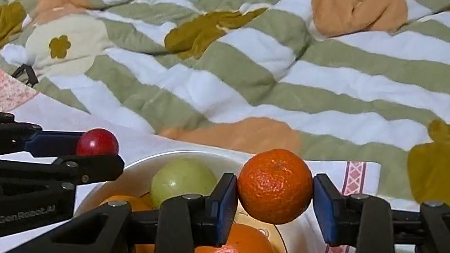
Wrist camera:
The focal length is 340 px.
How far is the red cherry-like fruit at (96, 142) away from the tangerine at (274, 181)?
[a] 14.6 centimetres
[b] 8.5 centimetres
[a]
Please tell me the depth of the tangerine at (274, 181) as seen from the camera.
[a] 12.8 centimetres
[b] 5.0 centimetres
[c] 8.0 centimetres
[a]
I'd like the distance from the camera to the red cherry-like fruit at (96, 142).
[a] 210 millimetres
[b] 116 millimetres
[a]
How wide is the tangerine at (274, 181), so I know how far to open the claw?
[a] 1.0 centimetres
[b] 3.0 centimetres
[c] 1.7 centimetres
[b]
